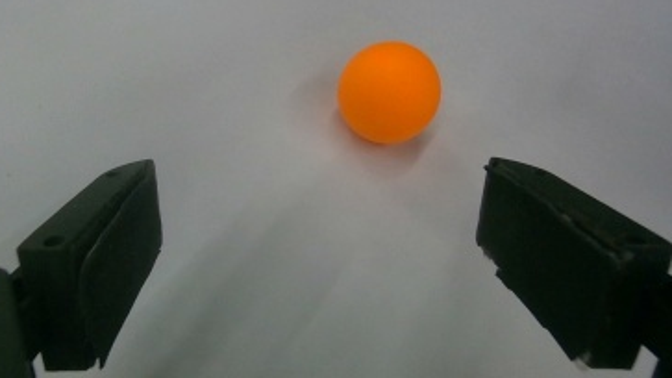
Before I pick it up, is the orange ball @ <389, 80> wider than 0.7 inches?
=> Yes
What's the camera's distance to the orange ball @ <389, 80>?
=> The camera sees the orange ball @ <389, 80> at a depth of 0.145 metres.
